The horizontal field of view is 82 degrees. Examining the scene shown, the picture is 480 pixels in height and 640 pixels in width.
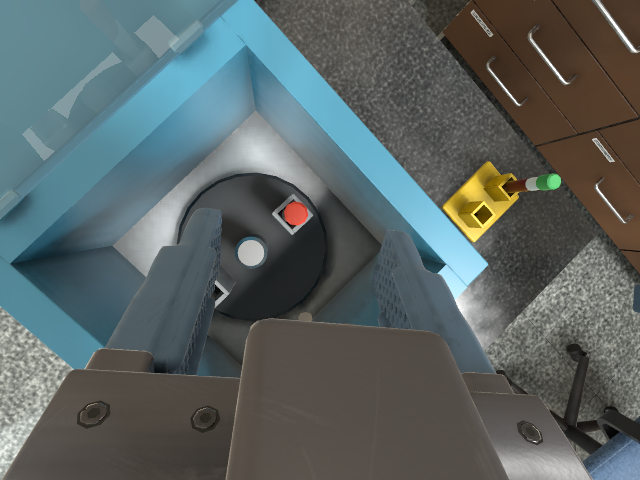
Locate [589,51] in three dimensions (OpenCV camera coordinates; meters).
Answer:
(0.643, -0.450, 0.877)

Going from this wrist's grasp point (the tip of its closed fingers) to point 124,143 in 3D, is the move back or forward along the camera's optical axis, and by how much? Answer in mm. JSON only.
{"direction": "forward", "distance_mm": 37}

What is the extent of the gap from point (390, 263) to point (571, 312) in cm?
162.8

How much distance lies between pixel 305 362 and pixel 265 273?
275 mm

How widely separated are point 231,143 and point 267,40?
0.133m

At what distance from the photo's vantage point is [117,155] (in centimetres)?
19.5

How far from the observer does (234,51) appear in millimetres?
200

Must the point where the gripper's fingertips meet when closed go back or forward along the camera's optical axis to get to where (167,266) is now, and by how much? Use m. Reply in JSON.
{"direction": "back", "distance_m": 0.048}

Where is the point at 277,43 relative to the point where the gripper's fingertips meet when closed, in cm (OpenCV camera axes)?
(-1.6, -11.1, 4.4)

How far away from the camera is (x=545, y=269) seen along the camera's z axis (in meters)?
0.458

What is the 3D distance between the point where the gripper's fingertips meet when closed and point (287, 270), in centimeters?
16.7

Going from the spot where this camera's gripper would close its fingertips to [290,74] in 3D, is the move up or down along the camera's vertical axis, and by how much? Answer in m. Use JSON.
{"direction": "up", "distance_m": 0.095}

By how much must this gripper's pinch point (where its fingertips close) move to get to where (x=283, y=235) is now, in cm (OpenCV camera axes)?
(-2.4, -0.7, 16.2)

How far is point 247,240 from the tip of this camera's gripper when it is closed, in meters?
0.122

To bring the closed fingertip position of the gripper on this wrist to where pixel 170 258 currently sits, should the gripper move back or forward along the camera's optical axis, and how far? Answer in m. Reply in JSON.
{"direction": "back", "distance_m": 0.045}

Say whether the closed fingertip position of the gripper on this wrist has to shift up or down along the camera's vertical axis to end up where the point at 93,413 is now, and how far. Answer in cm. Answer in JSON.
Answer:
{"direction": "down", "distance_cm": 2.5}

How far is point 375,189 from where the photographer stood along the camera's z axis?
8.61 inches

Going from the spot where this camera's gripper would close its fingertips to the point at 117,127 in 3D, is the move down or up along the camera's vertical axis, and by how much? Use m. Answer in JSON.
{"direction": "up", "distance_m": 0.063}

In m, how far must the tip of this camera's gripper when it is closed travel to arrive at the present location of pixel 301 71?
0.108

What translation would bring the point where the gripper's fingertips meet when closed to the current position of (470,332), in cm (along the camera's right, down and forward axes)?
(5.2, 2.4, -5.1)
